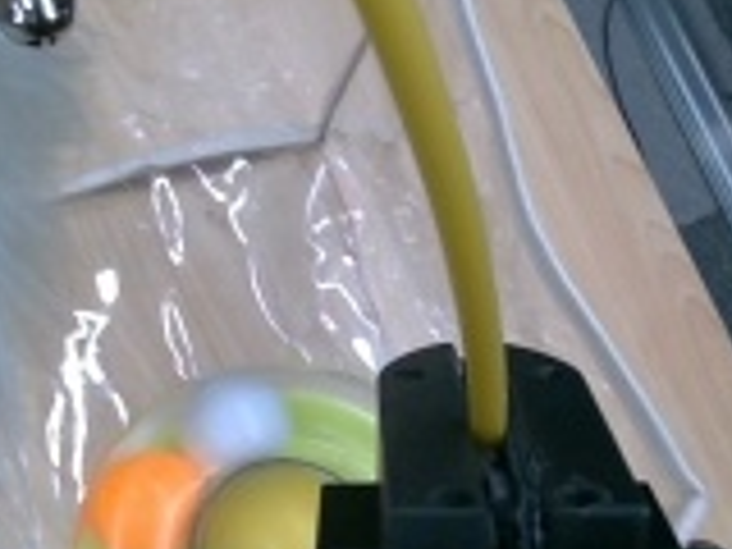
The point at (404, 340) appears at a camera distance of 49 cm.
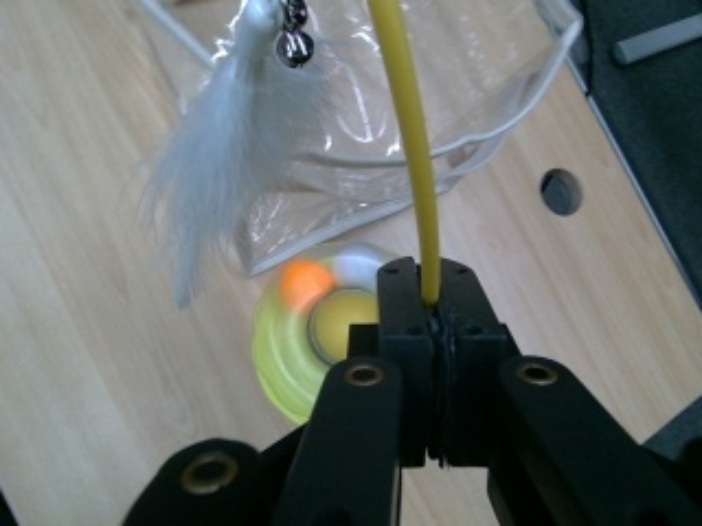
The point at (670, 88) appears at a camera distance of 135 cm.
